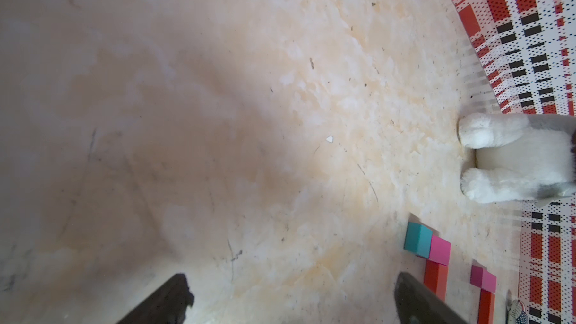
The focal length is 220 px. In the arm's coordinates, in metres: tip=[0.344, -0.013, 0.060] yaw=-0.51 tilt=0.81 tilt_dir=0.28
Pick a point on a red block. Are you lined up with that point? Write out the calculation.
Red block: at (435, 274)
Spot straight below the gripper: (243, 254)
Error right in the image ≈ 0.246 m
Error up in the image ≈ -0.067 m
Image right, in the arm's axes = (cos(yaw), sin(yaw)) = (cos(-0.51), sin(-0.51)) = (0.873, -0.488)
Image up, in the arm's axes = (-sin(yaw), cos(yaw)) = (0.488, 0.873)
Move = error right · image right + error up · image up = 0.246 · (0.873, -0.488) + (-0.067) · (0.488, 0.873) = (0.182, -0.179) m
New position = tip + move = (0.344, -0.013) + (0.182, -0.179) = (0.526, -0.192) m
Length of the move = √(0.182² + (-0.179)²) = 0.255 m
Lined up (within 0.02 m)? 0.255 ≥ 0.02, so no
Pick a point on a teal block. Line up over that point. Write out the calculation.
Teal block: at (418, 238)
Spot straight below the gripper: (243, 254)
Error right in the image ≈ 0.198 m
Error up in the image ≈ -0.018 m (measured in the arm's xy plane; from this camera angle, the point appears above the landing spot)
Image right, in the arm's axes = (cos(yaw), sin(yaw)) = (cos(-0.51), sin(-0.51)) = (0.873, -0.488)
Image up, in the arm's axes = (-sin(yaw), cos(yaw)) = (0.488, 0.873)
Move = error right · image right + error up · image up = 0.198 · (0.873, -0.488) + (-0.018) · (0.488, 0.873) = (0.164, -0.112) m
New position = tip + move = (0.344, -0.013) + (0.164, -0.112) = (0.508, -0.125) m
Length of the move = √(0.164² + (-0.112)²) = 0.199 m
Lined up before moving (within 0.02 m)? 0.199 ≥ 0.02, so no
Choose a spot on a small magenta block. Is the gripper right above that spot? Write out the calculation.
Small magenta block: at (439, 245)
Spot straight below the gripper: (243, 254)
Error right in the image ≈ 0.249 m
Error up in the image ≈ -0.033 m (measured in the arm's xy plane; from this camera angle, the point appears above the landing spot)
Image right, in the arm's axes = (cos(yaw), sin(yaw)) = (cos(-0.51), sin(-0.51)) = (0.873, -0.488)
Image up, in the arm's axes = (-sin(yaw), cos(yaw)) = (0.488, 0.873)
Move = error right · image right + error up · image up = 0.249 · (0.873, -0.488) + (-0.033) · (0.488, 0.873) = (0.201, -0.150) m
New position = tip + move = (0.344, -0.013) + (0.201, -0.150) = (0.545, -0.163) m
Length of the move = √(0.201² + (-0.150)²) = 0.251 m
Lined up (within 0.02 m)? 0.251 ≥ 0.02, so no
